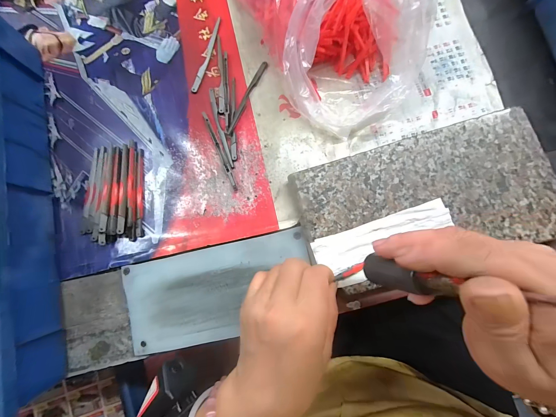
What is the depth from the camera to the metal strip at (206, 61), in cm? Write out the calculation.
Edges: (220, 18), (193, 93)
Actual size parallel to the image plane ≈ 9.9 cm
Size in pixels = √((220 − 193)² + (93 − 18)²) = 80 px
Focal length ≈ 250 px
Depth = focal length × actual size / size in pixels = 250 × 9.9 / 80 = 30.9 cm
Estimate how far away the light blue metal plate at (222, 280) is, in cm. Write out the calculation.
Edges: (126, 304), (313, 261)
Actual size parallel to the image plane ≈ 20.1 cm
Size in pixels = √((313 − 126)² + (304 − 261)²) = 192 px
Depth = focal length × actual size / size in pixels = 250 × 20.1 / 192 = 26.2 cm
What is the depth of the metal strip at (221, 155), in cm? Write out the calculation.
Edges: (204, 112), (236, 191)
Actual size parallel to the image plane ≈ 9.8 cm
Size in pixels = √((236 − 204)² + (191 − 112)²) = 85 px
Depth = focal length × actual size / size in pixels = 250 × 9.8 / 85 = 28.8 cm
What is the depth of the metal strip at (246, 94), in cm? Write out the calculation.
Edges: (266, 61), (227, 134)
Actual size parallel to the image plane ≈ 9.9 cm
Size in pixels = √((266 − 227)² + (134 − 61)²) = 83 px
Depth = focal length × actual size / size in pixels = 250 × 9.9 / 83 = 29.8 cm
